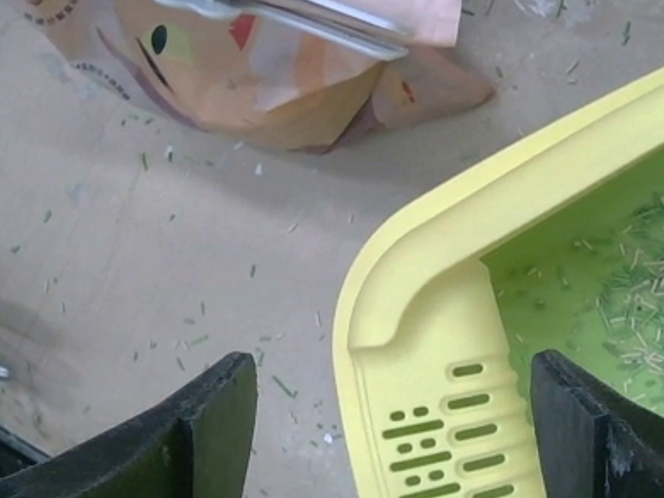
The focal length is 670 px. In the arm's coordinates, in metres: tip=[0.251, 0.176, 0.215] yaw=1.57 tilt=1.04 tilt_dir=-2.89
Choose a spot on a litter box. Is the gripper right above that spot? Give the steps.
Litter box: pixel (429, 386)
Where the gripper would land: (553, 360)
Offset right in the picture ~ -0.032 m
Offset up in the picture ~ -0.010 m
Picture right, in the arm's axes = (cos(yaw), sin(yaw)) = (cos(1.57), sin(1.57)) = (0.001, 1.000)
Picture up, in the arm's axes = (-sin(yaw), cos(yaw)) = (-1.000, 0.001)
Move = offset right * picture right + offset up * picture up = -0.032 * (0.001, 1.000) + (-0.010) * (-1.000, 0.001) = (0.010, -0.032) m
New position = tip + move = (0.251, 0.176) + (0.010, -0.032) = (0.261, 0.144) m
Distance to move = sqrt(0.010**2 + (-0.032)**2) = 0.034 m
Lined up (within 0.02 m)? 0.034 >= 0.02, so no
